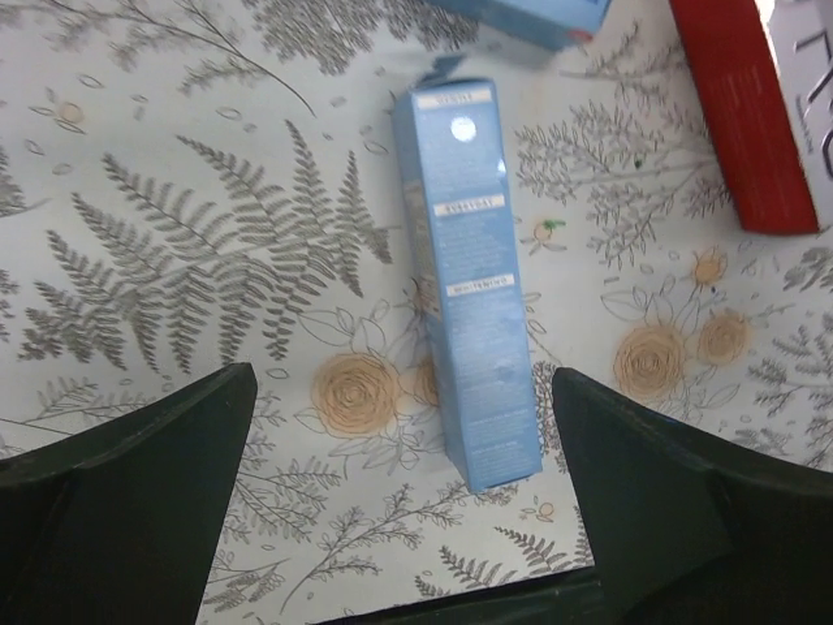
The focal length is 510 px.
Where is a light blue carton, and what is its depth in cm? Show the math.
Position in the image: (447, 123)
Edges: (441, 82), (498, 484)
Apparent size = √((498 - 441)² + (484 - 82)²) = 406 px
True size ≈ 15.6 cm
Distance from the camera = focal length × true size / apparent size = 510 × 15.6 / 406 = 19.6 cm
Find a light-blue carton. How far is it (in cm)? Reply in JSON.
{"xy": [553, 25], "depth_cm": 18.5}
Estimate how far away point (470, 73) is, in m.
0.215
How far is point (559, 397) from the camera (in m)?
0.146
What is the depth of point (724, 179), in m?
0.243
